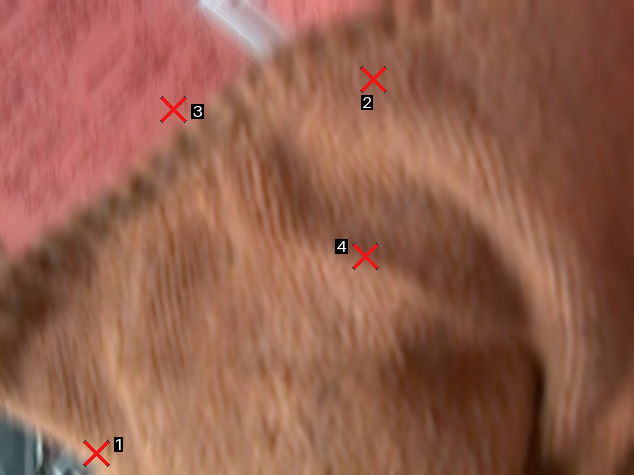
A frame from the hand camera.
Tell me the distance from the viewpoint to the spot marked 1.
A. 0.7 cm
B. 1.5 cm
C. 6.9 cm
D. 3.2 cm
C. 6.9 cm
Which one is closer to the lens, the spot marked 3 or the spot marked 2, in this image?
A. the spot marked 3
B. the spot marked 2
B. the spot marked 2
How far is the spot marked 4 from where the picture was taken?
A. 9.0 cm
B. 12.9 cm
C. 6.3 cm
C. 6.3 cm
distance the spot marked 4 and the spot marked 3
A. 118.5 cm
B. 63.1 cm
B. 63.1 cm
